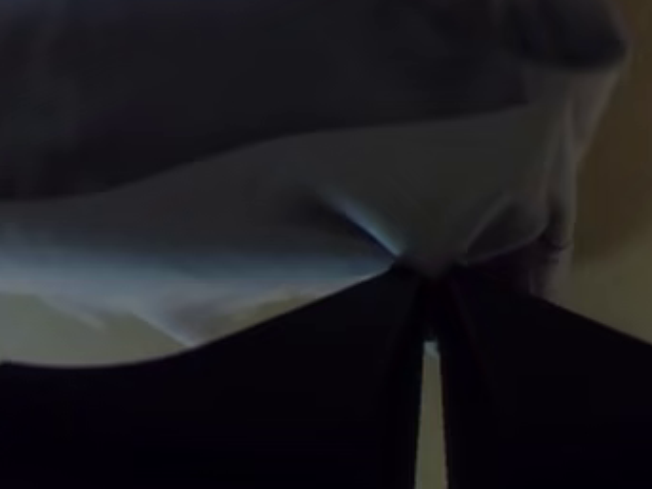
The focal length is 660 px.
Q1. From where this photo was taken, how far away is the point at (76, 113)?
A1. 18.0 centimetres

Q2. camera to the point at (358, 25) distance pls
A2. 15.6 centimetres

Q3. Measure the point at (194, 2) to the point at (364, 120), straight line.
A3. 5.4 centimetres

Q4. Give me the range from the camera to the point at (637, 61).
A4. 16.3 centimetres

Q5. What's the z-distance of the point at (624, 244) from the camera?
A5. 19.2 centimetres

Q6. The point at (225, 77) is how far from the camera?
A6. 16.7 centimetres

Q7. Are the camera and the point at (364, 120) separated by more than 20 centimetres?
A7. nope

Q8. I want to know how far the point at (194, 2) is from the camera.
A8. 16.0 centimetres

